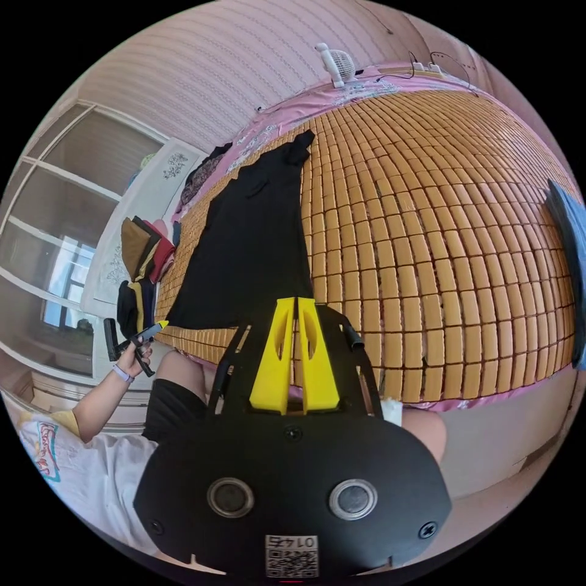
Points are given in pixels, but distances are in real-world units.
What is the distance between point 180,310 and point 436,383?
658 millimetres

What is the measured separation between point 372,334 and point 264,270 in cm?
21.8

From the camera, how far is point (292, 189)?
340 millimetres

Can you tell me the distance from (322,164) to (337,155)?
0.134ft

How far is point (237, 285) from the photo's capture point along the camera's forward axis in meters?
0.351

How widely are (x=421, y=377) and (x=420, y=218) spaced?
0.200 meters

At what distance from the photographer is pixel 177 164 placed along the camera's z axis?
114.9cm

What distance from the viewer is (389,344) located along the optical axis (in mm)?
174

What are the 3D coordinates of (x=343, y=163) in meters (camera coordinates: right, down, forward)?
(0.105, -0.279, 0.282)

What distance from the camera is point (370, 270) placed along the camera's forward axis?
0.207 m

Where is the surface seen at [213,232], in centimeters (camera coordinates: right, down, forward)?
(-26.4, -21.8, 51.0)

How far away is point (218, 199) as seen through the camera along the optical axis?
23.44 inches

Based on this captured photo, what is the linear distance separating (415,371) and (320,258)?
19.8cm

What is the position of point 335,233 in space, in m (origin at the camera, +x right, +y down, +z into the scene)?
(0.065, -0.101, 0.250)

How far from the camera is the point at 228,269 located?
1.277 feet

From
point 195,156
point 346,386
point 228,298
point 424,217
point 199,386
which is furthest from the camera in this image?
point 195,156

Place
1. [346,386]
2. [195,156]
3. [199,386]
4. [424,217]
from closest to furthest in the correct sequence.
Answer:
[346,386]
[424,217]
[199,386]
[195,156]

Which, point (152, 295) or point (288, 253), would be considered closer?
point (288, 253)

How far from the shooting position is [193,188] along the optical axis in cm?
100.7

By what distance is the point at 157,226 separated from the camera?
28.80 inches

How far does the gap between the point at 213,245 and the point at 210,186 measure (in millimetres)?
630

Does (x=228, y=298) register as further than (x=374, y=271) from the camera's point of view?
Yes

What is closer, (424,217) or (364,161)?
(424,217)
